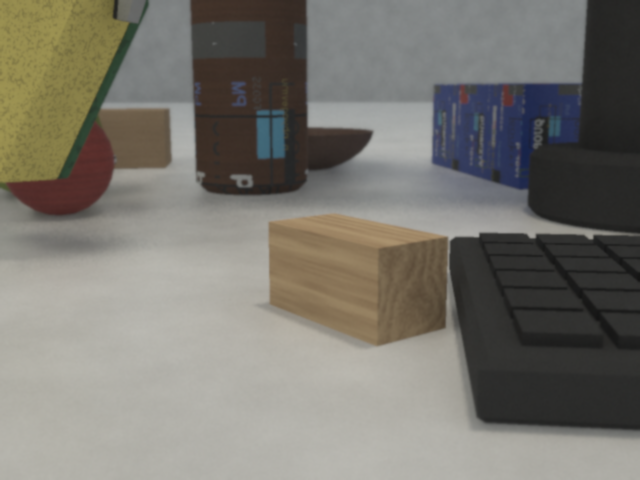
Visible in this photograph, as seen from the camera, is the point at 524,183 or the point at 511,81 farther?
the point at 511,81

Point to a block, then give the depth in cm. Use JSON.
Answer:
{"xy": [138, 136], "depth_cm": 63.6}

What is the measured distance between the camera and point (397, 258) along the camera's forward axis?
7.90 inches

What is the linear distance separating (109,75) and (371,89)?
3032 mm

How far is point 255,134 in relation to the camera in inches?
18.46

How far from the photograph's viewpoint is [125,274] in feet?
0.92

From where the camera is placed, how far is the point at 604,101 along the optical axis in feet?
1.23

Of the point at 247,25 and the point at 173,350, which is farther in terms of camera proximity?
the point at 247,25

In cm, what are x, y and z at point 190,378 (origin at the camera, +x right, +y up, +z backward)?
(-3.0, -3.2, -18.0)

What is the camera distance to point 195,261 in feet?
0.98

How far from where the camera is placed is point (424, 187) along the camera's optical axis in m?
0.52

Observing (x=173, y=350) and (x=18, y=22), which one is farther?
(x=18, y=22)

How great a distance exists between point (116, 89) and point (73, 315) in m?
3.28

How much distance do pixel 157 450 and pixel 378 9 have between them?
3.24 meters

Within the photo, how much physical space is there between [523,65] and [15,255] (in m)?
3.15

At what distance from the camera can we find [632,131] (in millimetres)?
366

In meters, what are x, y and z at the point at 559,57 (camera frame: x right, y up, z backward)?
(0.993, 0.757, -3.208)

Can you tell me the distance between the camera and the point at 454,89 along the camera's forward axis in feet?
2.01
